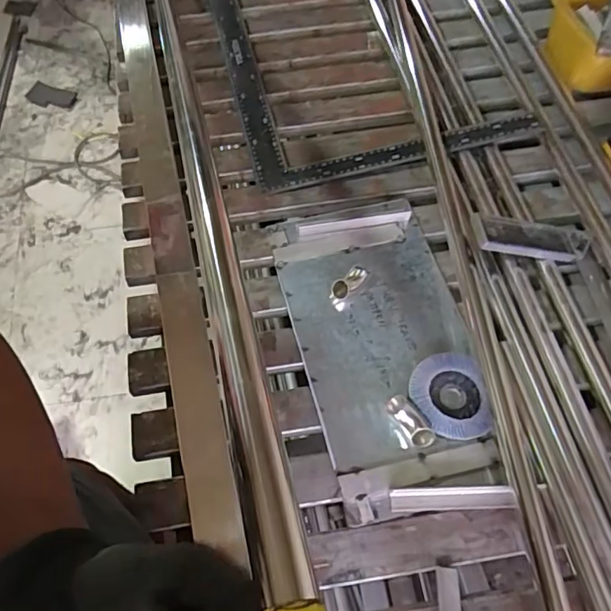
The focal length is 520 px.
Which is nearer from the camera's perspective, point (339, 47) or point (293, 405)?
point (293, 405)

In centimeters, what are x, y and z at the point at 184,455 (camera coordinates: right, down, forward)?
(-13.3, 16.4, 56.0)

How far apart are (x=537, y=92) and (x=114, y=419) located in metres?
1.247

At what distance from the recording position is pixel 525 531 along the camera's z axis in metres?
0.549

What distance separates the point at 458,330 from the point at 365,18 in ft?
1.878

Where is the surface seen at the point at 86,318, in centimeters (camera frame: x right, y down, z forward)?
(-68.2, 4.2, 154.8)

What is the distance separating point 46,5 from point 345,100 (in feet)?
7.087

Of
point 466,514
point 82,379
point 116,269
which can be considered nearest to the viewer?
point 466,514

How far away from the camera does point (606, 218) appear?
0.737 metres

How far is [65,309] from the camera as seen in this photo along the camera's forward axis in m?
1.578

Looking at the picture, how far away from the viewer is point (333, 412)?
23.37 inches

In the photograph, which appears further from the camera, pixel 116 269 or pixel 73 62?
pixel 73 62

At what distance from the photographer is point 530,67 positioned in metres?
0.840

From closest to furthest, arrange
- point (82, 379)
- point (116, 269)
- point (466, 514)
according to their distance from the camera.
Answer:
point (466, 514), point (82, 379), point (116, 269)

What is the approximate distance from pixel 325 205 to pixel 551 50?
45.3cm

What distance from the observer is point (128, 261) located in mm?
667

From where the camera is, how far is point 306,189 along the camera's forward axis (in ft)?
2.371

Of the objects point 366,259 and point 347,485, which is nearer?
point 347,485

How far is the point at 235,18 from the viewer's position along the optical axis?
0.847m

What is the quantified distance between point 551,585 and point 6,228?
70.17 inches

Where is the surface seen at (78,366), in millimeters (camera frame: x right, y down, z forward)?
(-669, 180, 1467)

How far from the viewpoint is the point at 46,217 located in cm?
170.7

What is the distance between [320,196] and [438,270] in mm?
188
